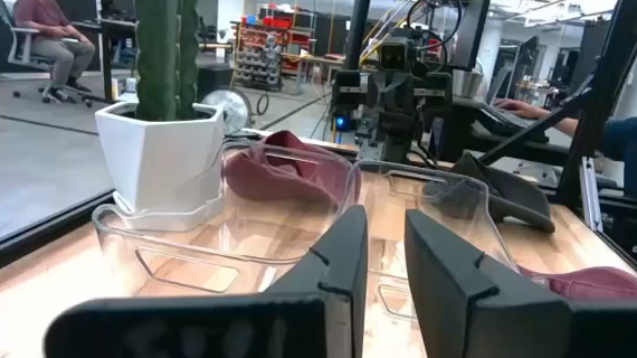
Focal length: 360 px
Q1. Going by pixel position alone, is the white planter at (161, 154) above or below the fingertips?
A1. The white planter at (161, 154) appears above the fingertips in the 2D image.

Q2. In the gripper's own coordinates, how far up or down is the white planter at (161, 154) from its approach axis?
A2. It's 83 mm down in the gripper's frame.

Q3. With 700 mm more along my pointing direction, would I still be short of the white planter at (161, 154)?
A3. nope

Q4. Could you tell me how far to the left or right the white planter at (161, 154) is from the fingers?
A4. 242 mm to the left, roughly.

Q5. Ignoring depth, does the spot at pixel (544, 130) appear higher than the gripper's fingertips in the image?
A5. Yep.

